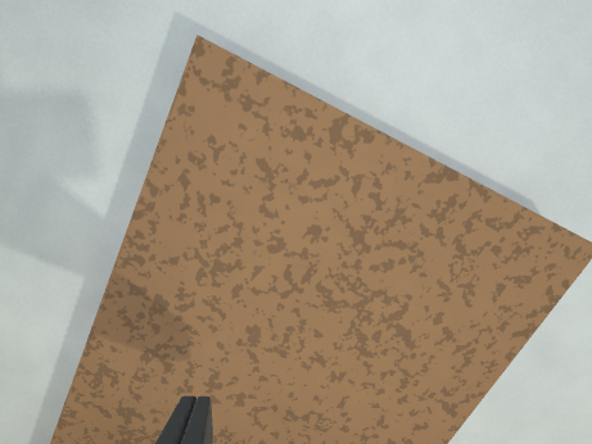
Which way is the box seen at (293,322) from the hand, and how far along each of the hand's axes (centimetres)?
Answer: right 2, up 1, forward 2
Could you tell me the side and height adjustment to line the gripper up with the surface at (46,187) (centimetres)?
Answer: left 5, up 5
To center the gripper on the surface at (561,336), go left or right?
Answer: right
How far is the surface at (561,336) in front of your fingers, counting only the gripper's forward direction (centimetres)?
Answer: 5
